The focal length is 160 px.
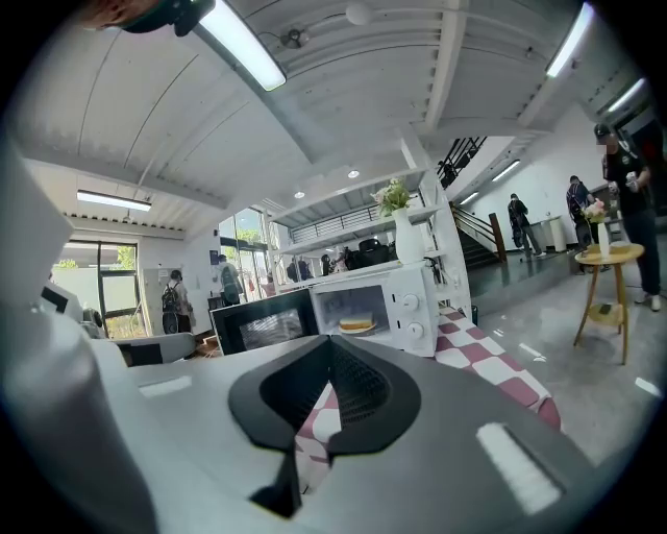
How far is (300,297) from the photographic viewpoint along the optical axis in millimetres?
581

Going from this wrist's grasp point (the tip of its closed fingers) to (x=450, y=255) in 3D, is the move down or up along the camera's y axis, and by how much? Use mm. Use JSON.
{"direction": "up", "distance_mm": 120}

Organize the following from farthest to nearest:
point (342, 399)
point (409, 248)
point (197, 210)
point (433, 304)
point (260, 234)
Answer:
point (260, 234) > point (197, 210) > point (409, 248) > point (433, 304) > point (342, 399)

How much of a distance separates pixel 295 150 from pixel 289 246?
138.4 centimetres

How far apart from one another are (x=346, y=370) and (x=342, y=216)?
7.225ft

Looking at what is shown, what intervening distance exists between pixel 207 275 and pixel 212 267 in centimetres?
27.8

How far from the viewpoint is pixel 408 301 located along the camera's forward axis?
0.35 metres

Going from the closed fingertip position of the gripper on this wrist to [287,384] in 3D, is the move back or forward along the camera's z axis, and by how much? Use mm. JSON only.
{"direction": "back", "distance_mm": 41}

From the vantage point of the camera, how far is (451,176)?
13.473ft

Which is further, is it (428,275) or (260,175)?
(260,175)

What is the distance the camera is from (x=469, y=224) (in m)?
4.23

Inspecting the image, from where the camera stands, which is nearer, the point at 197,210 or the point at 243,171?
the point at 243,171

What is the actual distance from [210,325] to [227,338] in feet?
13.34

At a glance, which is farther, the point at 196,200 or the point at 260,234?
the point at 260,234

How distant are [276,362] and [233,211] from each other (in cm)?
342.0

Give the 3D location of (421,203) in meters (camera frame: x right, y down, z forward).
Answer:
(1.168, -0.759, 1.880)

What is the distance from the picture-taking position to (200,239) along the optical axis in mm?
3514

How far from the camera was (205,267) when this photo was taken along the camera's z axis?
3.52 metres

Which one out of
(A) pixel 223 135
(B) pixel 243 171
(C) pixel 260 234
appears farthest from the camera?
(C) pixel 260 234

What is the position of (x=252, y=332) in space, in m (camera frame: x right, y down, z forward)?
(-0.255, 0.224, 0.442)

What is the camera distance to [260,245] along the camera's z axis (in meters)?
4.94

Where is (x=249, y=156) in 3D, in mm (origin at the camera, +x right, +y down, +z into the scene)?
(-1186, -1468, 1842)

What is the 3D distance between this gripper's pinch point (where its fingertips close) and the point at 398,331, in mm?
398

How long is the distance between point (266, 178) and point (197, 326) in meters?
3.53

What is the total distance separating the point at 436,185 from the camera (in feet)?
4.51

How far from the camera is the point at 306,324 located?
0.58m

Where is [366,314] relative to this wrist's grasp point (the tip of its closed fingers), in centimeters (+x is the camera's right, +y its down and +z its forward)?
(14.0, 16.5, 51.2)
